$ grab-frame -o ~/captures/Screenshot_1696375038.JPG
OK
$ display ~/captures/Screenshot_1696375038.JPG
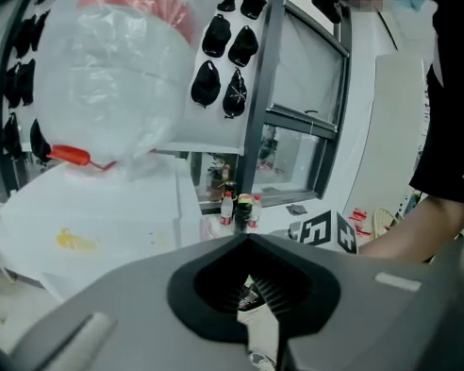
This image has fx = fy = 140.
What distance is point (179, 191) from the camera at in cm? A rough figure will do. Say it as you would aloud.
Twenty centimetres.
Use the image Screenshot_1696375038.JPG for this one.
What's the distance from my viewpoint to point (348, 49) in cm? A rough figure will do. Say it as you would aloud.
Seventy-two centimetres.
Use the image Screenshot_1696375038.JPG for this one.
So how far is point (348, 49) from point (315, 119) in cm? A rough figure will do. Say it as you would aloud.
Ninety-five centimetres.
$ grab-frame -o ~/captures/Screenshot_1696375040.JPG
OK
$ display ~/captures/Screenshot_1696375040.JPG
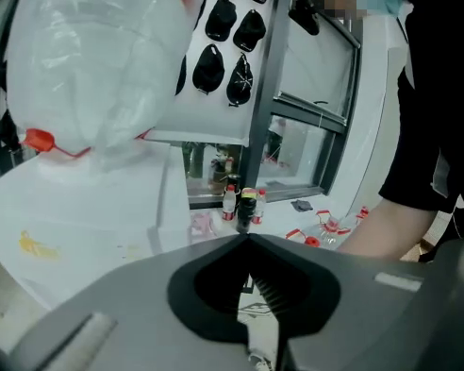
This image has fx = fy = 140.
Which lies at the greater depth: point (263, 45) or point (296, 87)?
Point (296, 87).
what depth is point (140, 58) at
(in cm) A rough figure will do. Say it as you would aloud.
Nine centimetres.
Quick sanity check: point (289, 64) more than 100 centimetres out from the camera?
No.
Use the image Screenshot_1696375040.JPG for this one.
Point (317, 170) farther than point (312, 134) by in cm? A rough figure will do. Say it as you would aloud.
Twenty-three centimetres.
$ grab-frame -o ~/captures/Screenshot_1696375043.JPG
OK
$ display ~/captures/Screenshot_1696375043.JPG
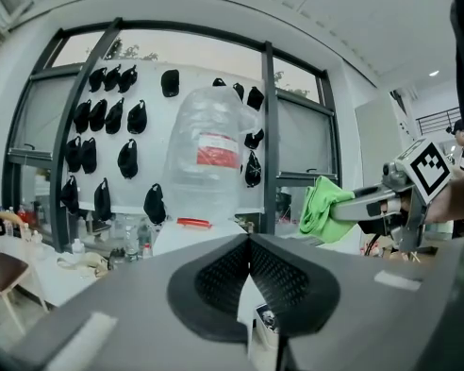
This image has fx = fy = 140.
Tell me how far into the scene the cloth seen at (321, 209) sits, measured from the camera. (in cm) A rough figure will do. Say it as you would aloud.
Twenty centimetres.
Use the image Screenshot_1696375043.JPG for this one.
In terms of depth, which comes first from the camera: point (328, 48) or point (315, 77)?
Point (328, 48).
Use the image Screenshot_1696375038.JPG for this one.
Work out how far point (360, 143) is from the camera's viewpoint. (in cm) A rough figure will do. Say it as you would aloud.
Eighty-six centimetres.
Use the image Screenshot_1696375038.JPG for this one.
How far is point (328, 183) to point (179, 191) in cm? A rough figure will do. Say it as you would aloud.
One hundred forty centimetres.
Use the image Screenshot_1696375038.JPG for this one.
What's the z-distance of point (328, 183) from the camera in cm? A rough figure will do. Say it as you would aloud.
One hundred nineteen centimetres.
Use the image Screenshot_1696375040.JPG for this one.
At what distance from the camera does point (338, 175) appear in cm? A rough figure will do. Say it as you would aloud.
One hundred seven centimetres.
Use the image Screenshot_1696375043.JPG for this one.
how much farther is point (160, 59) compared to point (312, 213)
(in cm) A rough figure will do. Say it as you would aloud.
Seventy-one centimetres.
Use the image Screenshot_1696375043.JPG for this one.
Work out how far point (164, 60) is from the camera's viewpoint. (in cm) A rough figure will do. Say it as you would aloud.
Ninety-three centimetres.
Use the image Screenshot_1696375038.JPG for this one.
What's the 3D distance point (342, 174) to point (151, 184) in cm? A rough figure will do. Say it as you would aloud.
One hundred thirty-nine centimetres.
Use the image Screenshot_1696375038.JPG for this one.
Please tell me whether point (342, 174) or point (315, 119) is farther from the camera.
Point (342, 174).
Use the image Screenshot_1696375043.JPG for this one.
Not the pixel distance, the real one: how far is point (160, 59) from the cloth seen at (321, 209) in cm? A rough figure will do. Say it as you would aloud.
One hundred fifty-eight centimetres.
